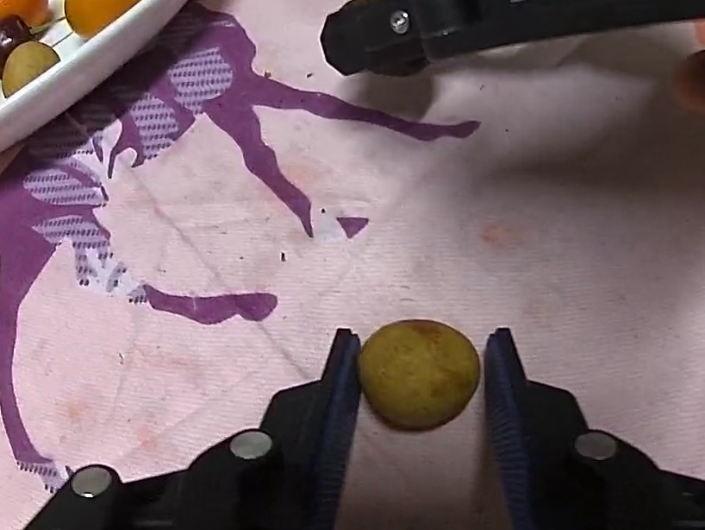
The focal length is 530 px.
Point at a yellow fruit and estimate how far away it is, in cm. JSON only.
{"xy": [421, 374], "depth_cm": 11.0}
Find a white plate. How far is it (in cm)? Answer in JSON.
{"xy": [19, 121], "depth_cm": 14.2}
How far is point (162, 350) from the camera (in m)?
0.13
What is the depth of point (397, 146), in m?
0.17
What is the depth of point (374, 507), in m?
0.11
